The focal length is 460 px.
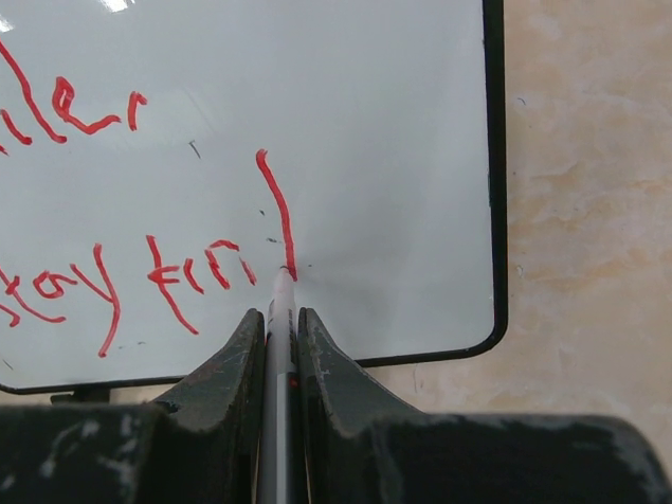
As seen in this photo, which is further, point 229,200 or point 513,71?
point 513,71

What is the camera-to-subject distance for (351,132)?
0.162m

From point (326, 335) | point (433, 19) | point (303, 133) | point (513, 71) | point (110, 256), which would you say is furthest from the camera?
point (513, 71)

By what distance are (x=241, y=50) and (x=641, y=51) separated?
0.860 ft

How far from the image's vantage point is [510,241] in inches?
10.48

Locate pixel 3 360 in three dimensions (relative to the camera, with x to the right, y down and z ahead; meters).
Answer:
(-0.193, 0.063, 0.248)

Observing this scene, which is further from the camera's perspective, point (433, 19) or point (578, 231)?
point (578, 231)

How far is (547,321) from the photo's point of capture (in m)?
0.249

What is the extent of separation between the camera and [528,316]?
0.252m

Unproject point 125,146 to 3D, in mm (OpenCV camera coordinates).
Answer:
(-81, -40, 169)

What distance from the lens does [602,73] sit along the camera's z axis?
289mm

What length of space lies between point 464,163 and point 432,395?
0.436ft

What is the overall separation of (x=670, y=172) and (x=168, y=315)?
0.278 m

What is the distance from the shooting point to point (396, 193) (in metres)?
0.175

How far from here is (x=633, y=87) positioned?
283 mm

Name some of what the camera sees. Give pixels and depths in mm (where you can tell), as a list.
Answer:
- long vertical stroke [286, 225]: 186 mm
- white marker [279, 305]

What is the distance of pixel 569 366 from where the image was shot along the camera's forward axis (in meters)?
0.241

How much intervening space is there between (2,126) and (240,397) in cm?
16.2
